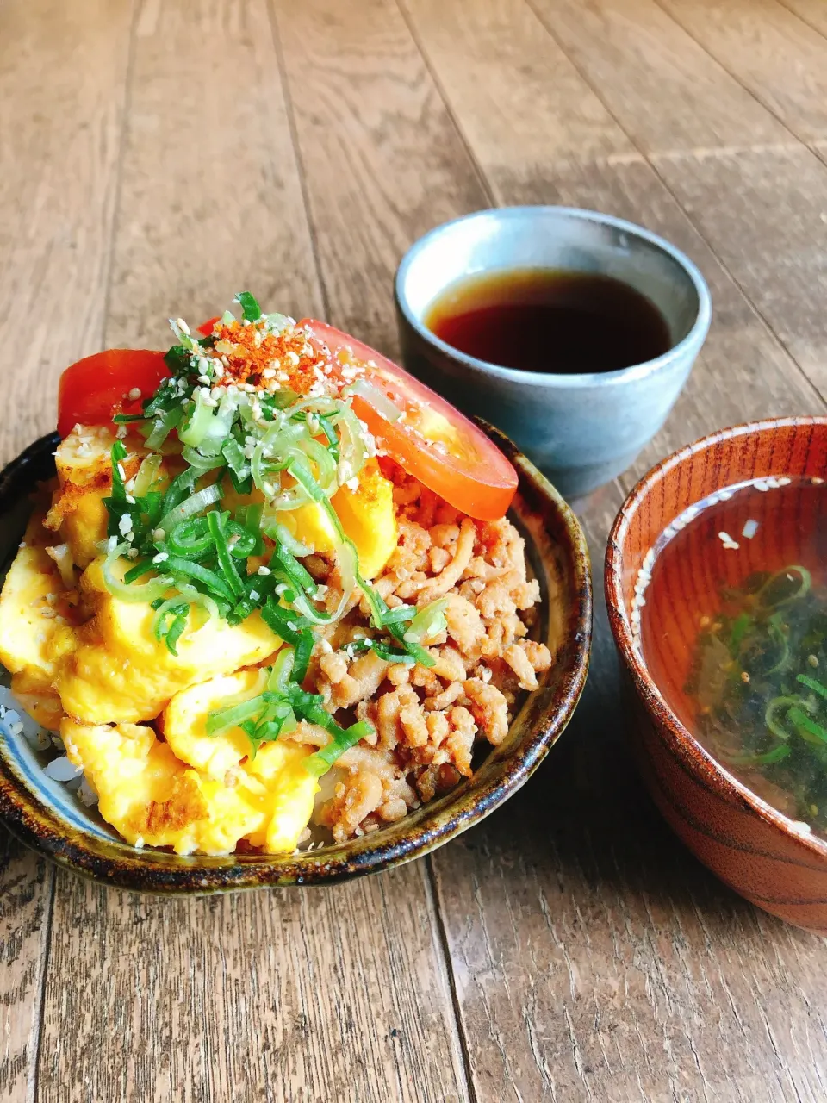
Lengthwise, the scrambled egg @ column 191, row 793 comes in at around 4.9 cm.
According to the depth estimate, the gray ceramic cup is 32.2 cm from the camera.
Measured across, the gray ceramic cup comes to 7.8 cm.
